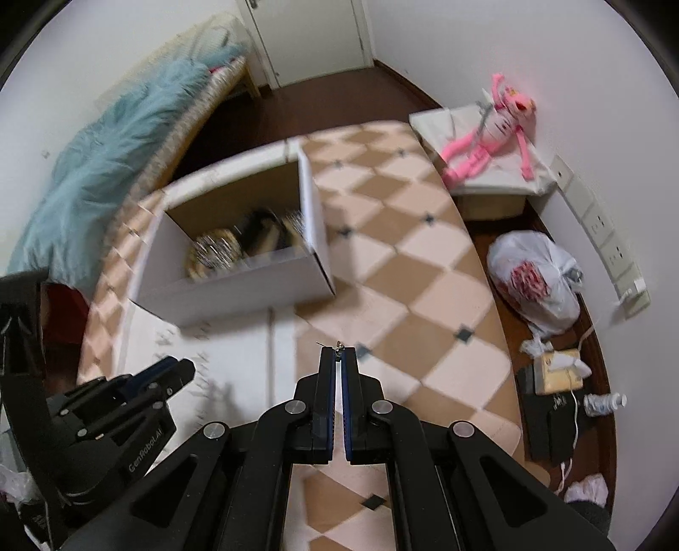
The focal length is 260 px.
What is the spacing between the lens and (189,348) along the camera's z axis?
23.2 cm

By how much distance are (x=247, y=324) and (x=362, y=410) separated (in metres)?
0.18

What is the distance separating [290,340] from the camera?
8.49 inches

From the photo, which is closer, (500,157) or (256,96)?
(500,157)

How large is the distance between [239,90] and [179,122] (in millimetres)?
1549

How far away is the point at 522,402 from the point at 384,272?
55.9 centimetres

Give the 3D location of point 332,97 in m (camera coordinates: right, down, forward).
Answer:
(-0.029, -1.267, 1.406)

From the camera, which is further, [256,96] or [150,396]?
[256,96]

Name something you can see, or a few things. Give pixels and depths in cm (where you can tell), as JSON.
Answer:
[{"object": "tiny metal earring", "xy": [338, 346]}, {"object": "white plastic bag", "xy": [534, 284], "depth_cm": 44.3}, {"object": "pink plush toy", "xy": [492, 136], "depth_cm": 56.1}]

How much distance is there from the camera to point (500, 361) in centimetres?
17.0

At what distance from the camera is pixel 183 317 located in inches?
8.95

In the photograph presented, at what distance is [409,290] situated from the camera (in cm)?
21.5

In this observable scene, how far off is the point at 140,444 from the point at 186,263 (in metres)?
0.24

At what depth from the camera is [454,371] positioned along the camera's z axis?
176 mm

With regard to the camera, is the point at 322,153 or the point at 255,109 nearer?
the point at 322,153

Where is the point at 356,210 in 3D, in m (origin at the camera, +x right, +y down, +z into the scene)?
(0.020, -0.082, 0.268)

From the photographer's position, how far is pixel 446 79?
821 mm

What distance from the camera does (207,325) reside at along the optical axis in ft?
0.79
